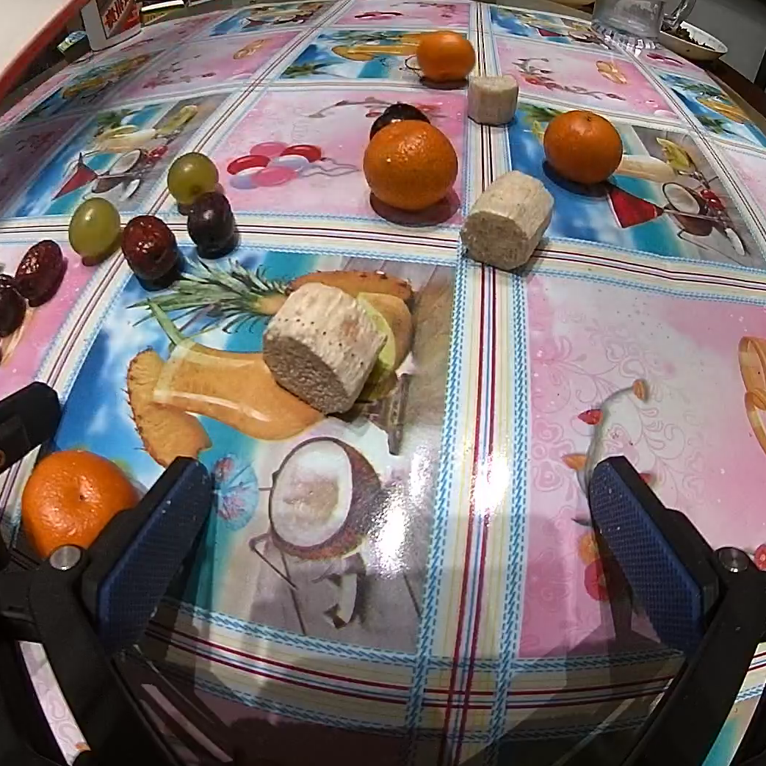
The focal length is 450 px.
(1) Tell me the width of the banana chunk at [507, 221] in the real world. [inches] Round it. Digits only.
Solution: 1
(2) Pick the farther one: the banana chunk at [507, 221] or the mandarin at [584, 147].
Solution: mandarin
